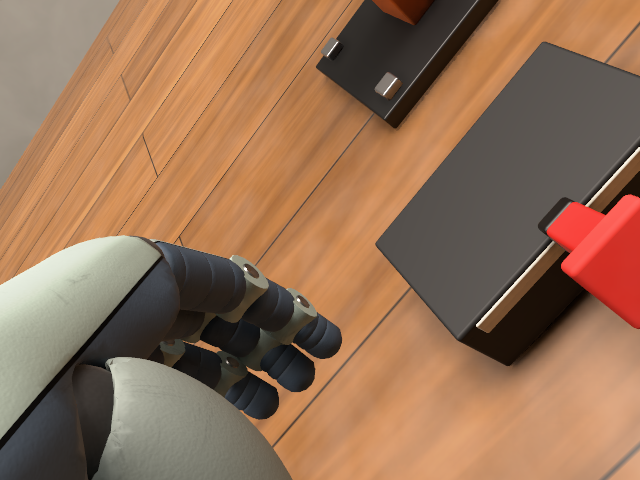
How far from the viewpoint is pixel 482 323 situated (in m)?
0.240

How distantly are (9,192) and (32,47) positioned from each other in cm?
212.2

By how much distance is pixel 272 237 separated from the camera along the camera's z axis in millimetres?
457

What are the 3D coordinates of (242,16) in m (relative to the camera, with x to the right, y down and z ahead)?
(-0.095, -0.274, 0.701)

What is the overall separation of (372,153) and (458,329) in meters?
0.194

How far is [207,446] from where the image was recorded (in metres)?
0.077

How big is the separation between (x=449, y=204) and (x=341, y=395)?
13.5 centimetres

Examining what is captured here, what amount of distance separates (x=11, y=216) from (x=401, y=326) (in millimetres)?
1109

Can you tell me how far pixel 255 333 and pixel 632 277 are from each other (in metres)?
0.113

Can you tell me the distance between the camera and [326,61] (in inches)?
18.89

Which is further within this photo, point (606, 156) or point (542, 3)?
point (542, 3)

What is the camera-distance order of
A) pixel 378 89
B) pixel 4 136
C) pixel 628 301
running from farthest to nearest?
pixel 4 136, pixel 378 89, pixel 628 301

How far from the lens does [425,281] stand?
26.7 centimetres

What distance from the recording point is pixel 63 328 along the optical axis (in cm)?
8.0

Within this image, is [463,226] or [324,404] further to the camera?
[324,404]

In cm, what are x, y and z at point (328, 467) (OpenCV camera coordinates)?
(0.5, 12.9, 32.3)

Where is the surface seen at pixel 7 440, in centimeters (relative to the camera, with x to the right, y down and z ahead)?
(-3.3, 2.1, 6.0)

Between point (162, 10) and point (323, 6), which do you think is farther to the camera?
point (162, 10)

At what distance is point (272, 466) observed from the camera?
84 mm

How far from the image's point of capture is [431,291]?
26.2cm

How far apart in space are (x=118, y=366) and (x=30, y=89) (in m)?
3.539

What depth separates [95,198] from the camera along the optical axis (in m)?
0.829

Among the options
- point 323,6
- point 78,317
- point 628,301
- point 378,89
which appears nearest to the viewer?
point 78,317
